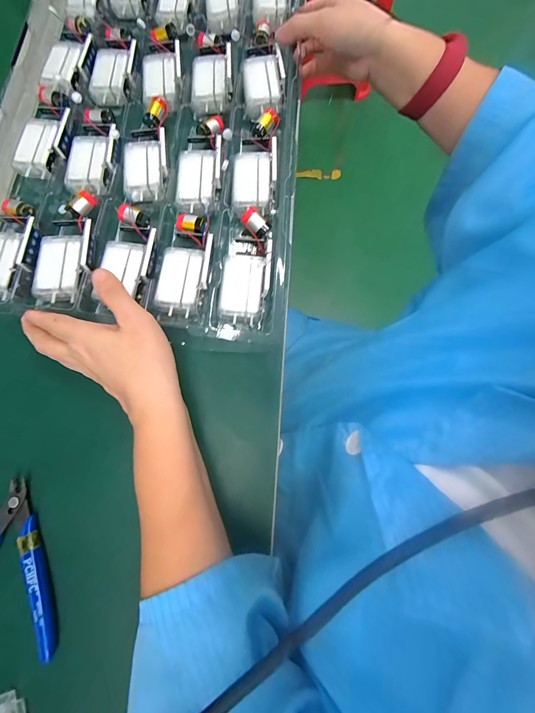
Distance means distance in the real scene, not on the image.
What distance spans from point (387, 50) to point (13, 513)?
20.49 inches

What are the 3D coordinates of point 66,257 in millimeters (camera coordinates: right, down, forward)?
(-182, -91, 251)

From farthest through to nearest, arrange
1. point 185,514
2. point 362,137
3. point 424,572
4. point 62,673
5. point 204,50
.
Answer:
1. point 362,137
2. point 204,50
3. point 62,673
4. point 185,514
5. point 424,572

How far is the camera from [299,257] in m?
1.367

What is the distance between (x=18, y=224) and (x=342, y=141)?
4.305 ft

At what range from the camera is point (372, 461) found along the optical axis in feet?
0.652

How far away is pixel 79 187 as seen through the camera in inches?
10.59

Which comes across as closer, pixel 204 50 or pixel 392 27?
pixel 392 27

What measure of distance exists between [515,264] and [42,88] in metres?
0.480

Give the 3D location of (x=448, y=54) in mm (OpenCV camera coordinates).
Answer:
(163, -276, 257)

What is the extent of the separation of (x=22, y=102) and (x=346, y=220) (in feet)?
4.045

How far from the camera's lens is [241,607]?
197 mm

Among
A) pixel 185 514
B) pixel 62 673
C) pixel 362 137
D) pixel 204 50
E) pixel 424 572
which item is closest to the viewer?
pixel 424 572

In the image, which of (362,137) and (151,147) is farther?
(362,137)

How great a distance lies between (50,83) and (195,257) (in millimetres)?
264

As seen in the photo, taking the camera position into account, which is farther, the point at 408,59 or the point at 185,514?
the point at 408,59

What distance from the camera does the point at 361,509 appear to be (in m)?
0.195

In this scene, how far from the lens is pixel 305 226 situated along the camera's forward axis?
1287 millimetres

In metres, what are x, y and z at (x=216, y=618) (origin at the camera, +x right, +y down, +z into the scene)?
(-0.030, 0.144, 0.191)

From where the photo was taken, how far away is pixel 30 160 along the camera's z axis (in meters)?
0.263

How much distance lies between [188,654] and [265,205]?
12.71 inches

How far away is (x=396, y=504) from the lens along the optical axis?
177 millimetres

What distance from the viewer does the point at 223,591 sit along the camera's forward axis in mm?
198
